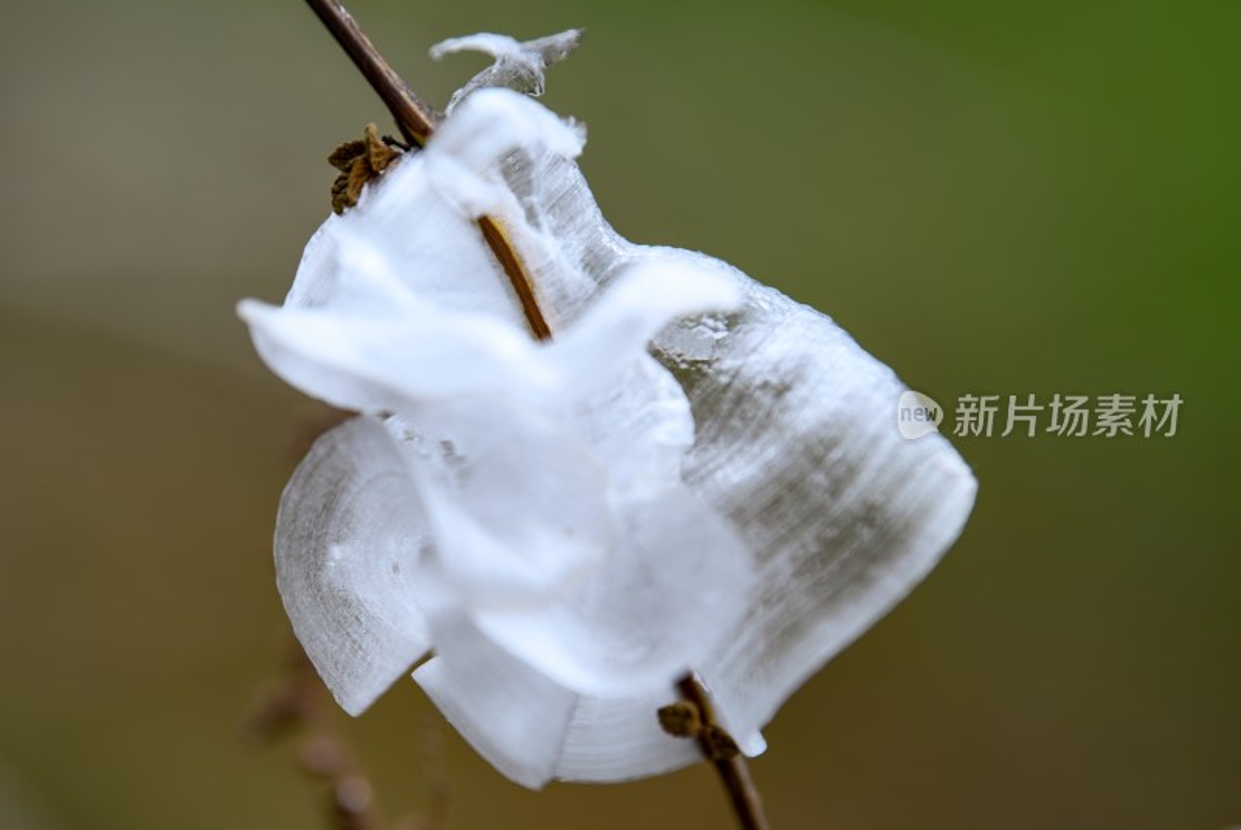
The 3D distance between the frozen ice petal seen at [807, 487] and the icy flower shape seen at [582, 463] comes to 2 cm.
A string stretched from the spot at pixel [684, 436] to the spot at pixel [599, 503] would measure 1 cm.
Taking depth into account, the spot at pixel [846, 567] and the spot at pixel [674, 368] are 2 cm apart.
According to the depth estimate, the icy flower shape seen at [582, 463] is 13 cm from the camera.
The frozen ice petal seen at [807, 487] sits 14 cm from the camera.
